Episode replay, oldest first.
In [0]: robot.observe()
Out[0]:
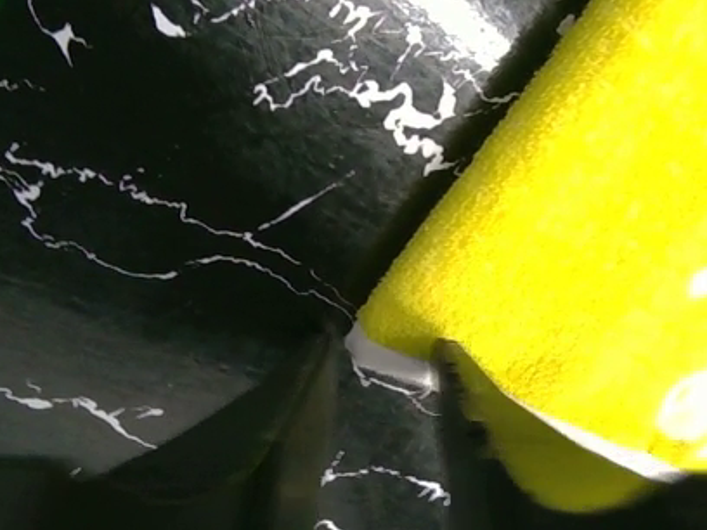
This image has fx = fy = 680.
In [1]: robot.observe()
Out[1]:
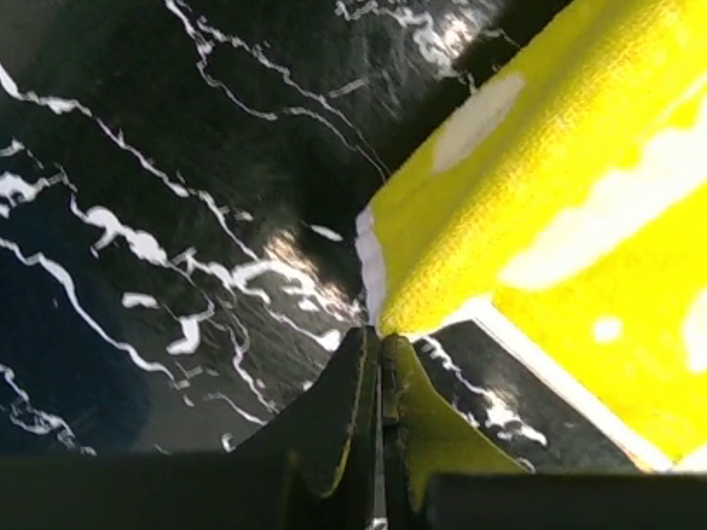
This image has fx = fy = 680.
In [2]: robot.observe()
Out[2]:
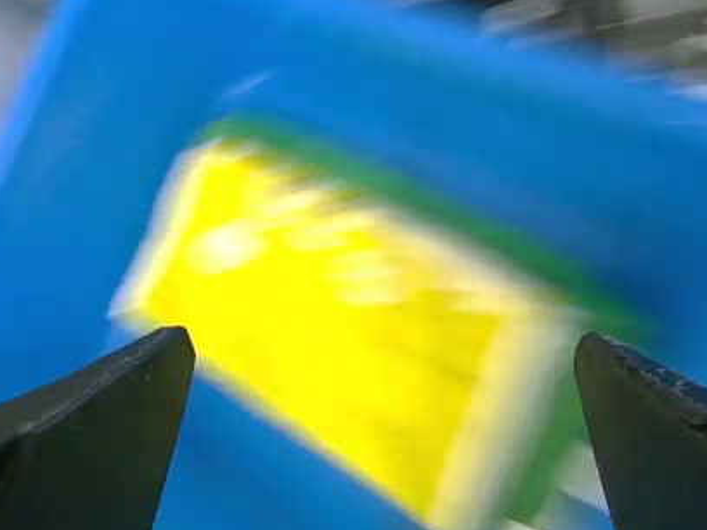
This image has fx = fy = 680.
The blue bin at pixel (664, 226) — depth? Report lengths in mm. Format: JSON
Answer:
{"result_mm": 275}
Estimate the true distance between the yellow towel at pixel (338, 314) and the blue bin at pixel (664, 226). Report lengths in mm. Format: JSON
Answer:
{"result_mm": 170}
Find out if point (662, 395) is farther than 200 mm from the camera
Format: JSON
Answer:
{"result": false}
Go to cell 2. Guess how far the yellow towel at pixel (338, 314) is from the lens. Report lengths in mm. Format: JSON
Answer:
{"result_mm": 364}
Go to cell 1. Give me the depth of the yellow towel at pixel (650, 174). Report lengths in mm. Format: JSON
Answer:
{"result_mm": 218}
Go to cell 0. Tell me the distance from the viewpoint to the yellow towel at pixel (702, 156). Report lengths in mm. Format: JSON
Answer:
{"result_mm": 143}
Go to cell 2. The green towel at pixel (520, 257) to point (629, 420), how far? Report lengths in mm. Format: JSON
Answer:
{"result_mm": 230}
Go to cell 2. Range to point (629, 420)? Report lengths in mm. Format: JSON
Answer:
{"result_mm": 115}
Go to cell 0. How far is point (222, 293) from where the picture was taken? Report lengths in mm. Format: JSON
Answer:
{"result_mm": 140}
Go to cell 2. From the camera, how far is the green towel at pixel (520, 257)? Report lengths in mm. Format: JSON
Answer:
{"result_mm": 340}
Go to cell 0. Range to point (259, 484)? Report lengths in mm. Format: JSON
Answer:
{"result_mm": 71}
